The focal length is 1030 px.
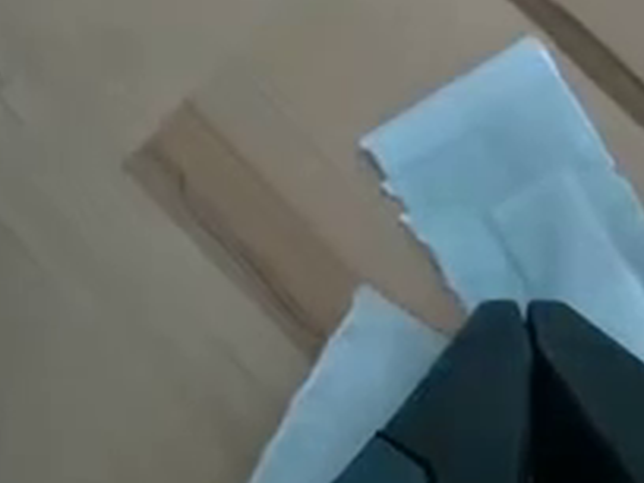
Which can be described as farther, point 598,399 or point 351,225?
point 351,225

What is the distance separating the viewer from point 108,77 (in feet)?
0.38

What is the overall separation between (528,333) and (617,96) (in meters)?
0.03

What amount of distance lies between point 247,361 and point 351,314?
0.040ft

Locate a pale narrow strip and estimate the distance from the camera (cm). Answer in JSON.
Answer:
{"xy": [531, 206], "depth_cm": 10.7}

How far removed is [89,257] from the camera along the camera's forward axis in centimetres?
11.7

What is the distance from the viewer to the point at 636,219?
0.10m

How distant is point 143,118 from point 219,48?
0.037ft

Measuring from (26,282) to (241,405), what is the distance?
0.03 m

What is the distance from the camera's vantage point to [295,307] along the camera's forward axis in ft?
0.37

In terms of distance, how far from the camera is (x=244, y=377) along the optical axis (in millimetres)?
113

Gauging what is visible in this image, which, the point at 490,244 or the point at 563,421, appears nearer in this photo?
the point at 563,421

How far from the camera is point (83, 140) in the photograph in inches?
4.62

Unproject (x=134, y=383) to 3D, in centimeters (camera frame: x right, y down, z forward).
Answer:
(-2.0, 1.5, 11.5)

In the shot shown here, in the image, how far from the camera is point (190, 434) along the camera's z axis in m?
0.11

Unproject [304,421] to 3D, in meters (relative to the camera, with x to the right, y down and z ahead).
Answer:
(-0.001, 0.019, 0.111)

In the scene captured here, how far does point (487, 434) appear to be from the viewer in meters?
0.07
